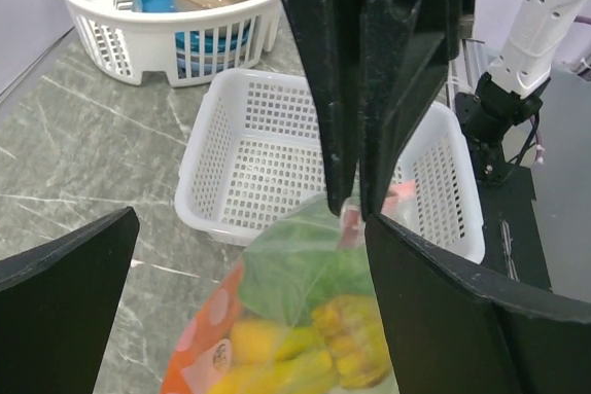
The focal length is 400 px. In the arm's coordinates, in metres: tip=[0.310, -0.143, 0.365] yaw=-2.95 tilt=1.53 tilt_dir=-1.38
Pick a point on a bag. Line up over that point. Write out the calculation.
Bag: pixel (285, 341)
Going straight down, the gripper lands at: (240, 389)
Error right in the picture ≈ 0.026 m
Error up in the picture ≈ -0.009 m, ignoring height (the point only appears above the landing spot because of the viewpoint)
Picture right, in the arm's axes = (cos(yaw), sin(yaw)) = (cos(-2.95), sin(-2.95)) = (-0.982, -0.190)
Picture up, in the arm's axes = (-sin(yaw), cos(yaw)) = (0.190, -0.982)
Move = error right × picture right + error up × picture up = 0.026 × (-0.982, -0.190) + (-0.009) × (0.190, -0.982) = (-0.027, 0.004) m
New position = tip + move = (0.310, -0.143) + (-0.027, 0.004) = (0.283, -0.139) m
Length of the move = √((-0.027)² + 0.004²) = 0.027 m
Lined up before moving (within 0.02 m)? 0.027 ≥ 0.02, so no
